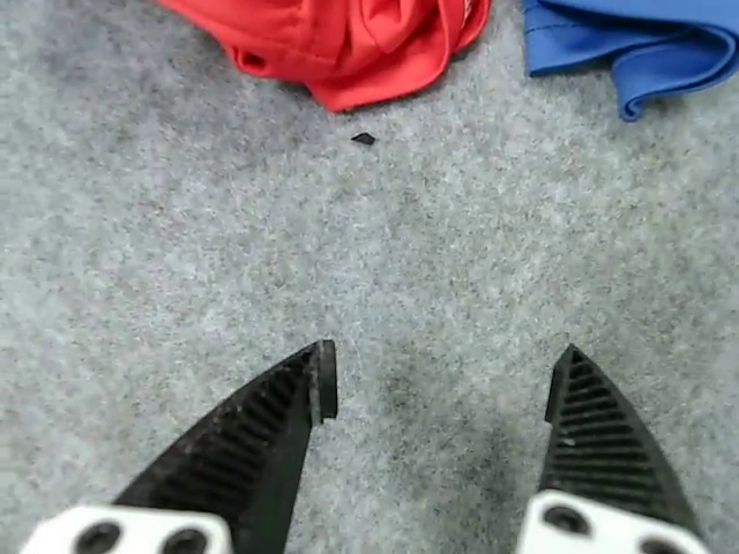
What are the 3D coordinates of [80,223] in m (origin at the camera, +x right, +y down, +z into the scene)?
(-0.106, -0.018, 0.204)

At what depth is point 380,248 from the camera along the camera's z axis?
19.5cm

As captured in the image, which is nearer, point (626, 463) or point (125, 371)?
point (626, 463)

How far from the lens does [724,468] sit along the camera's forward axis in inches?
7.26

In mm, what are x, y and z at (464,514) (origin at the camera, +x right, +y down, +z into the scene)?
(40, 88, 190)

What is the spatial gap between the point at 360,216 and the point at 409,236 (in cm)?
1.9

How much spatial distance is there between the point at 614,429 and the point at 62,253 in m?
0.197

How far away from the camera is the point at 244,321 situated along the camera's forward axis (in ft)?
0.651

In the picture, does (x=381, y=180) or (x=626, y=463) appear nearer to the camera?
(x=626, y=463)

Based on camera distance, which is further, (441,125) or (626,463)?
(441,125)

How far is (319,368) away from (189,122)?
12.4 cm

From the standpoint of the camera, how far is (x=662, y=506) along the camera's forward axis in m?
0.078

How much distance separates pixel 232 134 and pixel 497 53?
0.103 m

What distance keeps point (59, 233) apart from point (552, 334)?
0.190 meters

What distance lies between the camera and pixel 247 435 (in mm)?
100

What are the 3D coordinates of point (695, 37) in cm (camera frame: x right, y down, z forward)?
(10.8, -7.3, 16.6)

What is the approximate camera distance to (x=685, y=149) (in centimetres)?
18.9

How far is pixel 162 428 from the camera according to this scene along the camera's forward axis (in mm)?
201

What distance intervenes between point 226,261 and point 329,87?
7.5cm

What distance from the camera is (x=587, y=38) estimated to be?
179 millimetres

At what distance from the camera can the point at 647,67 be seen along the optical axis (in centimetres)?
17.4
